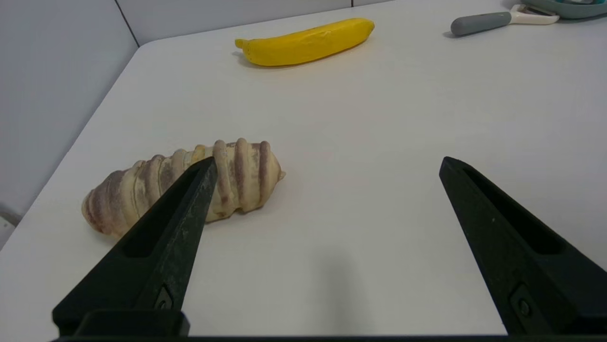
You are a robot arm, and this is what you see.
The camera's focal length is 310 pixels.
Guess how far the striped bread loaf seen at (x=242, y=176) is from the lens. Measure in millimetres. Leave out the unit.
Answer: 229
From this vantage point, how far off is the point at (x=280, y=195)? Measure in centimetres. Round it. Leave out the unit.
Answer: 26
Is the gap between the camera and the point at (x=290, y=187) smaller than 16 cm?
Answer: no
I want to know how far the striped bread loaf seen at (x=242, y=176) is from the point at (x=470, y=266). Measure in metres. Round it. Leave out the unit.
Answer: 0.17
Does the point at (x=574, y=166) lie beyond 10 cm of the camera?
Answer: yes
